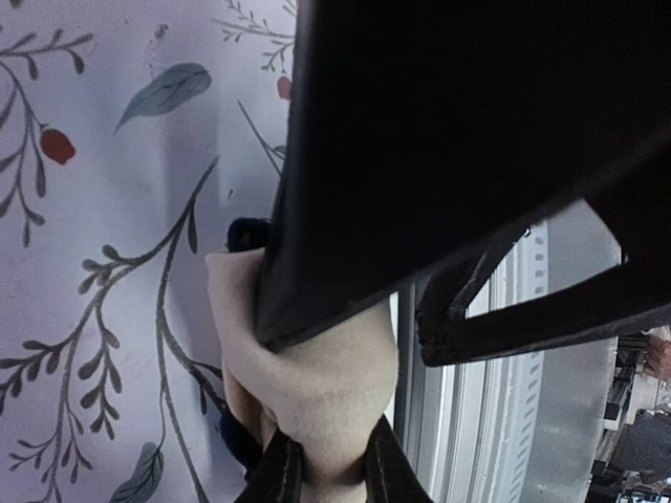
Distance from point (237, 333) to the beige underwear at (326, 378), in meters? Roughly is fine.
Close to 0.02 m.
distance camera the beige underwear at (326, 378)
[meters] Roughly is fine.
Roughly 0.07 m from the viewpoint.
Let me know how far beyond point (201, 52) point (606, 413) sits along the viewing direction. [meters] Roughly is fine.
Approximately 0.35 m.
